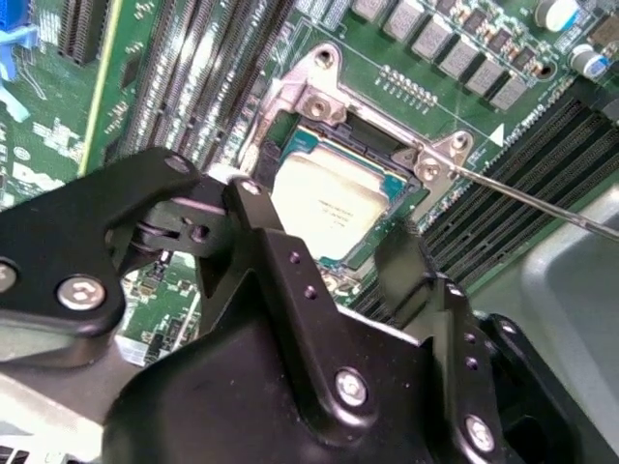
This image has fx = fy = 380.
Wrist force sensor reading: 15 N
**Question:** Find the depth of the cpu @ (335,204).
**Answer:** 5.7 inches

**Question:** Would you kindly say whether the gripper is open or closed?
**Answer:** The gripper looks open, with a gap between its fingers.

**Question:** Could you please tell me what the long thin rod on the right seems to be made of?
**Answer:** It seems to be made of metal.

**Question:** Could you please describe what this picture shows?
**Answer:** A black gripper is reaching over a green circuit board with a processor in its socket and rows of dark memory slots on either side.

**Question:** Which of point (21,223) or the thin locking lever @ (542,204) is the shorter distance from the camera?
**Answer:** point (21,223)

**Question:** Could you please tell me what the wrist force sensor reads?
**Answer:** It reads 15 N.

